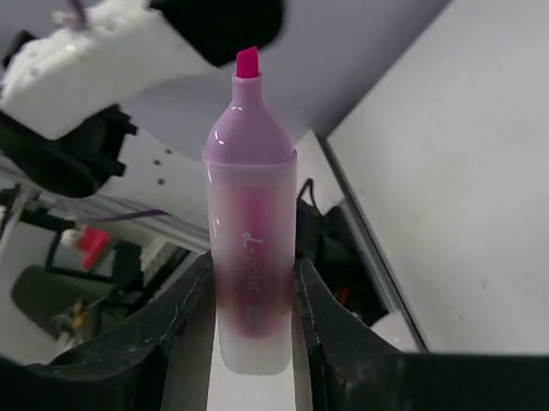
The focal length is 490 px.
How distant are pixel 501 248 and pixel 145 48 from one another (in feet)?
1.28

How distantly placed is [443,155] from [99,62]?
430 mm

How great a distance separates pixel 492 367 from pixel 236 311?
0.376 ft

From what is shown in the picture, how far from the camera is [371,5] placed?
737mm

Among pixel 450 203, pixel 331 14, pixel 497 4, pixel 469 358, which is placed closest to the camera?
pixel 469 358

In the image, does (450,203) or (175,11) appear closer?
(175,11)

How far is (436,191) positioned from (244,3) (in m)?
0.40

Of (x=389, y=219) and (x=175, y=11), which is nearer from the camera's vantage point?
(x=175, y=11)

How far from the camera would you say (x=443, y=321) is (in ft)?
1.68

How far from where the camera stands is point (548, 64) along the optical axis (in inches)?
21.00

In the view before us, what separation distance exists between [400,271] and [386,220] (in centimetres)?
7.9

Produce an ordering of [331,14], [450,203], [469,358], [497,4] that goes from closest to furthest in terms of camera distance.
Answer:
[469,358] → [450,203] → [497,4] → [331,14]

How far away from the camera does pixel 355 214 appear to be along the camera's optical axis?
26.93 inches

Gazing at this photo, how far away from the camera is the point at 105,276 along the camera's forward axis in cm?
190.9

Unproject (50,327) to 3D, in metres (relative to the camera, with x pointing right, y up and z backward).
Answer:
(-1.220, -0.664, -2.627)

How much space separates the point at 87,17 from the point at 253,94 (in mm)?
263

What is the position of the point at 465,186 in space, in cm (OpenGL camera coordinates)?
(22.0, 2.2, -55.9)

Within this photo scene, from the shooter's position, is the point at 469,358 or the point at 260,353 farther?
the point at 260,353

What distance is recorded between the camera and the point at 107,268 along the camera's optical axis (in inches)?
75.27

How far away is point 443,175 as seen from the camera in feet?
1.94

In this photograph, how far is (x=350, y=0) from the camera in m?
0.73

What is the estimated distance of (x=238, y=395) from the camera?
0.73 meters

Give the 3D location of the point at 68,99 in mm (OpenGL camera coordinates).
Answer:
(-156, 80, -366)
